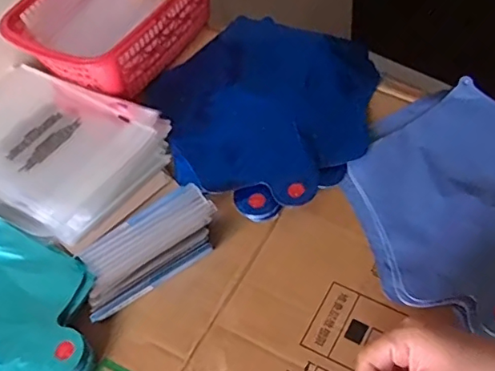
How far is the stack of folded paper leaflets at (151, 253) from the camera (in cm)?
45.4
